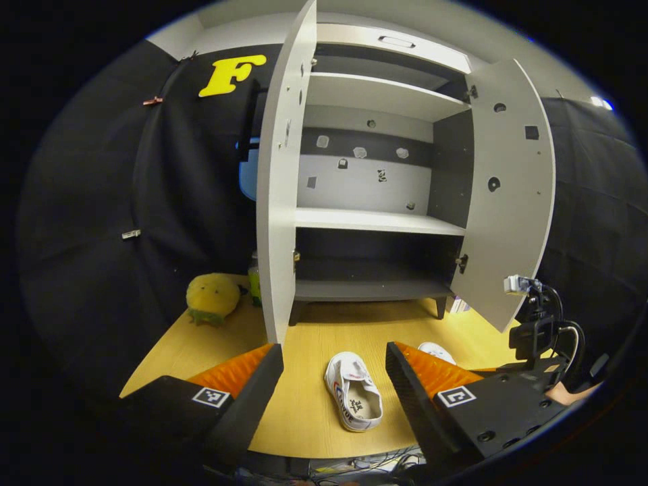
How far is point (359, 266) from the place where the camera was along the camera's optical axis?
68.8 cm

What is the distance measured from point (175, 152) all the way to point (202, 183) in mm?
225

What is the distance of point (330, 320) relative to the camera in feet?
1.857

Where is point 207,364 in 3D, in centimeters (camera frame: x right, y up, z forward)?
(-25.7, -29.8, 34.8)

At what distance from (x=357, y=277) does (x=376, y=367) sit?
0.962 ft

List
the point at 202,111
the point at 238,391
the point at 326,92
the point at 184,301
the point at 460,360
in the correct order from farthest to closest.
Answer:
1. the point at 184,301
2. the point at 202,111
3. the point at 326,92
4. the point at 460,360
5. the point at 238,391

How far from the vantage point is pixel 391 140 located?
683 millimetres

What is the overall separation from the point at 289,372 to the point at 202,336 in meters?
0.247

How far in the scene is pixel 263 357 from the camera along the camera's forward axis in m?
0.120

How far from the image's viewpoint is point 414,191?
28.89 inches

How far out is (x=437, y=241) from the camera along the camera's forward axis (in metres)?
0.651

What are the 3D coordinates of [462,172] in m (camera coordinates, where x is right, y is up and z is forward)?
(0.404, 0.237, 0.506)

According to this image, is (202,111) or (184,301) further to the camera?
(184,301)

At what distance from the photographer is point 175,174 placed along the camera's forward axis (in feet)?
2.312

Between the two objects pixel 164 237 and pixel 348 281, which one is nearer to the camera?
pixel 348 281

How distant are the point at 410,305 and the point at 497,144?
0.611 meters

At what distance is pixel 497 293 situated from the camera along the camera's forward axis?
0.351 meters
